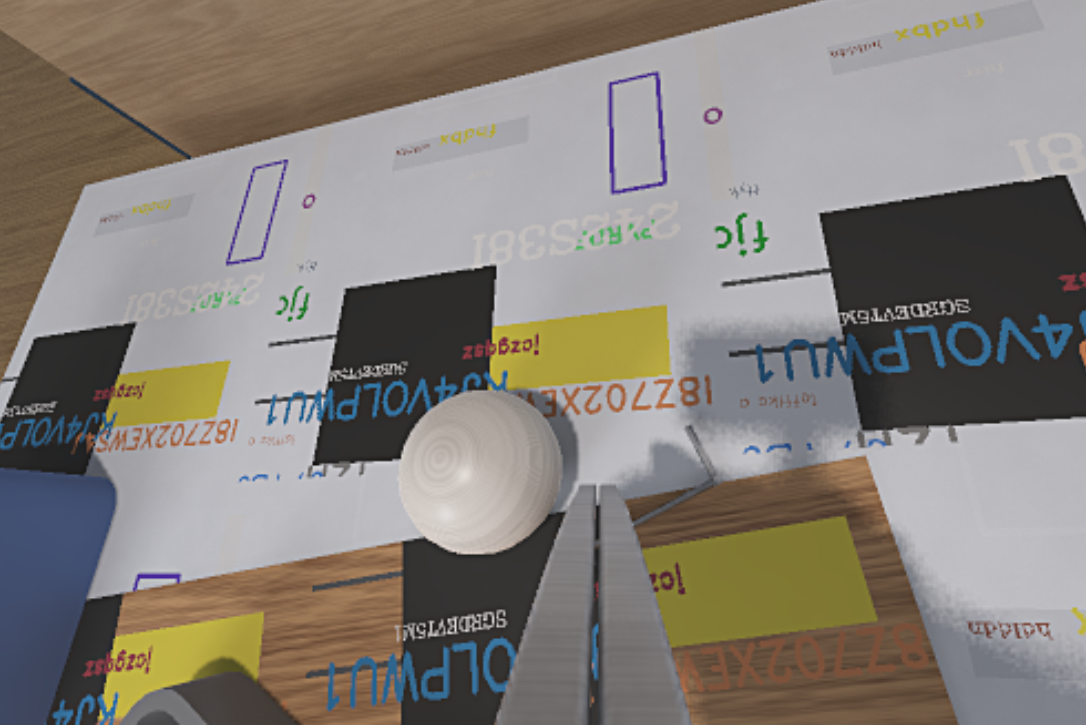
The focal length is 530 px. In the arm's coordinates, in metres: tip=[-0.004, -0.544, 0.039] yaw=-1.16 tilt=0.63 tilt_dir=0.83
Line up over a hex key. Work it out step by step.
Hex key: pixel (688, 495)
Spot straight below the gripper: (666, 510)
Offset right in the image ≈ 0.010 m
Offset up in the image ≈ 0.006 m
Image right, in the arm's axes = (cos(yaw), sin(yaw)) = (cos(-1.16), sin(-1.16)) = (0.399, -0.917)
Image up, in the arm's axes = (-sin(yaw), cos(yaw)) = (0.917, 0.399)
Move = offset right × image right + offset up × image up = 0.010 × (0.399, -0.917) + 0.006 × (0.917, 0.399) = (0.009, -0.007) m
New position = tip + move = (-0.004, -0.544) + (0.009, -0.007) = (0.005, -0.551) m
Distance to move = √(0.009² + (-0.007)²) = 0.011 m
Already lined up (within 0.02 m)? 0.011 < 0.02, so yes
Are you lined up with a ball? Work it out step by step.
Ball: pixel (479, 473)
Spot straight below the gripper: (666, 510)
Offset right in the image ≈ -0.057 m
Offset up in the image ≈ 0.010 m
Image right, in the arm's axes = (cos(yaw), sin(yaw)) = (cos(-1.16), sin(-1.16)) = (0.399, -0.917)
Image up, in the arm's axes = (-sin(yaw), cos(yaw)) = (0.917, 0.399)
Move = offset right × image right + offset up × image up = -0.057 × (0.399, -0.917) + 0.010 × (0.917, 0.399) = (-0.014, 0.056) m
New position = tip + move = (-0.004, -0.544) + (-0.014, 0.056) = (-0.018, -0.488) m
Distance to move = √((-0.014)² + 0.056²) = 0.058 m
Lined up (within 0.02 m)? 0.058 ≥ 0.02, so no
